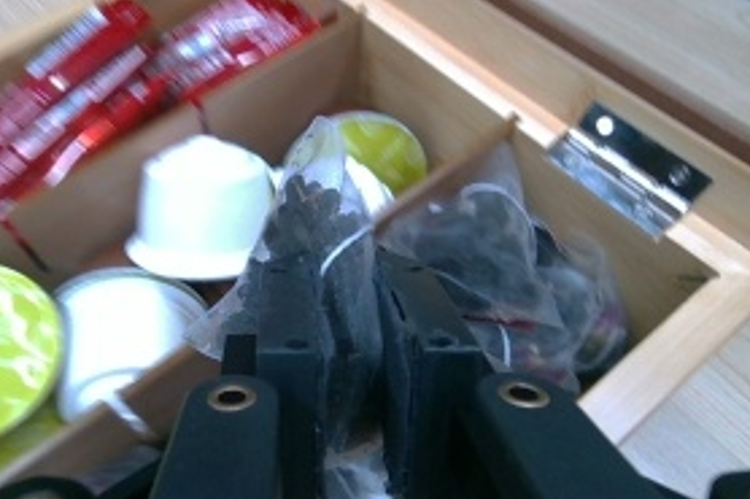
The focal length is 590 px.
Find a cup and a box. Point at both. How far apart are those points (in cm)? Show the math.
Cup: at (206, 179), depth ≈ 17.1 cm
Box: at (441, 63), depth ≈ 18.9 cm
Gap in the image plane ≈ 8.3 cm
Depth gap = 18.9 - 17.1 = 1.8 cm
Distance = √(gap in the image plane² + depth gap²) = √(8.3² + 1.8²) = 8.5 cm
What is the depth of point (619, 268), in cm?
16.9
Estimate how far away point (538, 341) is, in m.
0.16
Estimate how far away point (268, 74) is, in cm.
19.6
